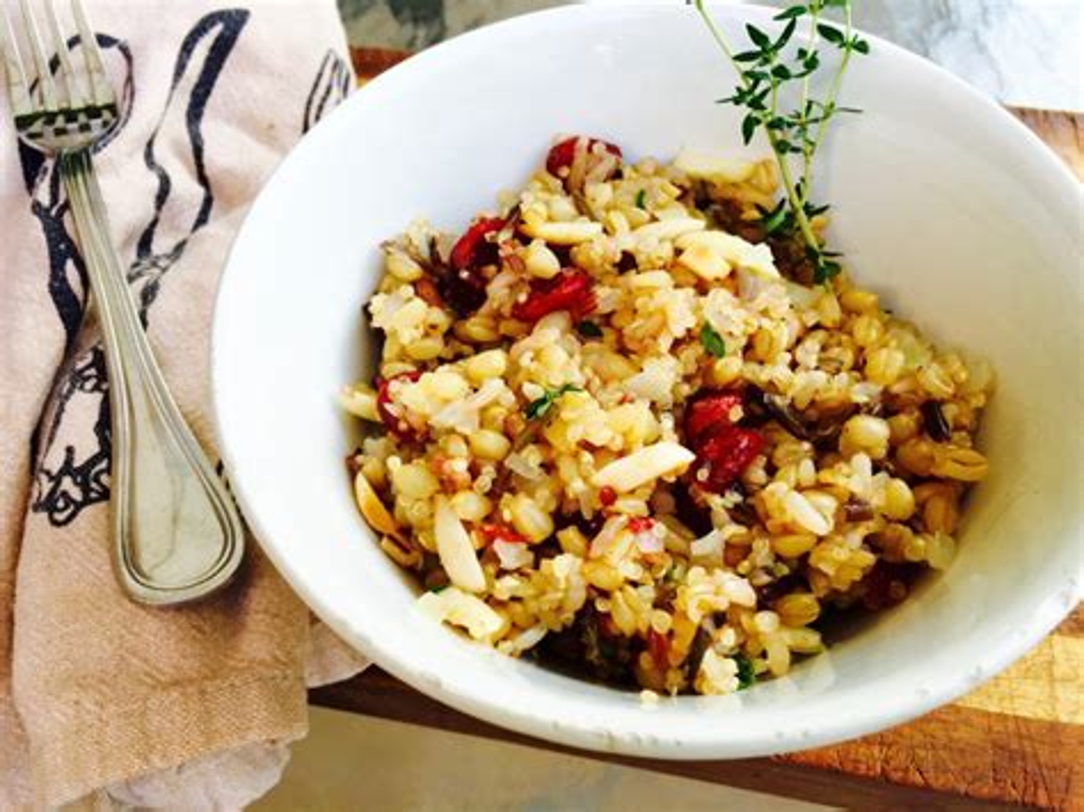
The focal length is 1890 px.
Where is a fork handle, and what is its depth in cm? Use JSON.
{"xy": [152, 440], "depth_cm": 38.2}
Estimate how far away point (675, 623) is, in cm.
33.1
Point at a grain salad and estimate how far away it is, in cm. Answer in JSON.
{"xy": [652, 426], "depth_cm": 34.4}
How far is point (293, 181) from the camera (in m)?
0.360
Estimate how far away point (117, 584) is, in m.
0.369
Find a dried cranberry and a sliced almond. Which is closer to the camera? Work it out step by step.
Dried cranberry: at (469, 264), depth ≈ 37.7 cm
Sliced almond: at (643, 465), depth ≈ 33.7 cm
Compare the depths: 33.7 < 37.7
Answer: sliced almond
